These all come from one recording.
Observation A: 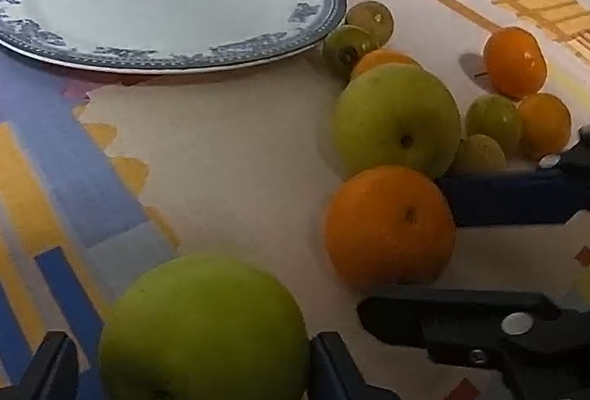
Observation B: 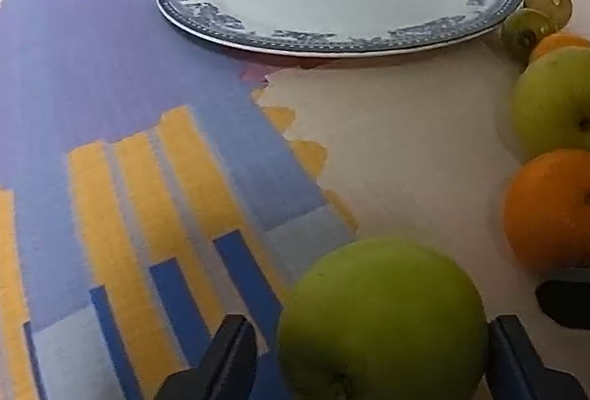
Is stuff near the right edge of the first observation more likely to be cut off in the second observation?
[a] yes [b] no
[a] yes
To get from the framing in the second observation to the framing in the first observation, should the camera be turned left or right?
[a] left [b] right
[b] right
